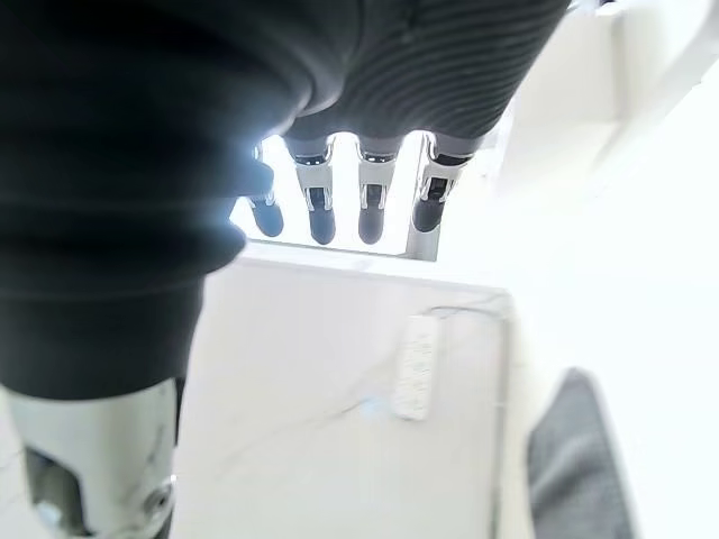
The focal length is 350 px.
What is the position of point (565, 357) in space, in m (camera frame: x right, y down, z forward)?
(0.259, 0.082, 0.409)

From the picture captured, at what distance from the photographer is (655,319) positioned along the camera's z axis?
9.74 inches

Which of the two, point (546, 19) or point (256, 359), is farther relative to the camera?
point (256, 359)

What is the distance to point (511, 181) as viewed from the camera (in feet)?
1.954

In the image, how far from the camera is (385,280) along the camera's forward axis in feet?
2.556

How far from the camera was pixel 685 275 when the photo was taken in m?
0.221

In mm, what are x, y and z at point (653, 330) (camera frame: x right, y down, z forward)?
(220, 31, 248)

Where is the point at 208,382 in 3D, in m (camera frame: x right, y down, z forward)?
(-0.306, 0.222, 0.819)

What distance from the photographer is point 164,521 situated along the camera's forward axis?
0.068 meters

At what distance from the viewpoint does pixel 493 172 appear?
0.613m

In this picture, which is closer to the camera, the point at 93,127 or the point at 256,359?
the point at 93,127

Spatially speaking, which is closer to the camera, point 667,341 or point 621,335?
point 667,341

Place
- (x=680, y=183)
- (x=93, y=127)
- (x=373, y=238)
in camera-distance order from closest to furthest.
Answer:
(x=93, y=127)
(x=373, y=238)
(x=680, y=183)

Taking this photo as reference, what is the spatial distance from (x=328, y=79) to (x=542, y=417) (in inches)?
20.00

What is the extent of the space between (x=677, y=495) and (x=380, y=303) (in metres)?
0.590

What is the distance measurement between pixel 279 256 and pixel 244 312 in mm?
156

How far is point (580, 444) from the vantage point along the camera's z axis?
0.324 metres

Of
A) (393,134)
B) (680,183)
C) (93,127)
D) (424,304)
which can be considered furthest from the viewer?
(424,304)

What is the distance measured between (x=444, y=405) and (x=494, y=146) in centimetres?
48.4

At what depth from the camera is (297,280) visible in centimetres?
82.3

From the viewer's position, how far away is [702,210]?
0.212 m

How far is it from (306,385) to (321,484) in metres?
0.197

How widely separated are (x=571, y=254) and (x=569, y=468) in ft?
0.808
